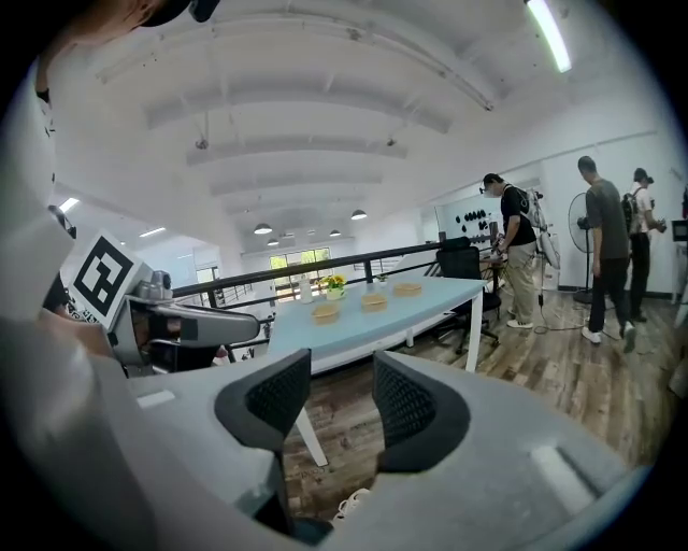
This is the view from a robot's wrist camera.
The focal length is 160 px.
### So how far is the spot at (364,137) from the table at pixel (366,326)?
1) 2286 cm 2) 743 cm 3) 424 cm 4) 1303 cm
3)

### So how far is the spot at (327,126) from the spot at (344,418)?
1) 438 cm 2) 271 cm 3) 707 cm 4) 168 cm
1)

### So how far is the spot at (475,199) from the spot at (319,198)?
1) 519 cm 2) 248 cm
1)

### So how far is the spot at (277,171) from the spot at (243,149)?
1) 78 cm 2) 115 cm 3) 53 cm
2)

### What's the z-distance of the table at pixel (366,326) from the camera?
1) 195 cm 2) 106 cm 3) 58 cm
3)

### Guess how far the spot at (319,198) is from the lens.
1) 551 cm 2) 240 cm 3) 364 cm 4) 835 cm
1)

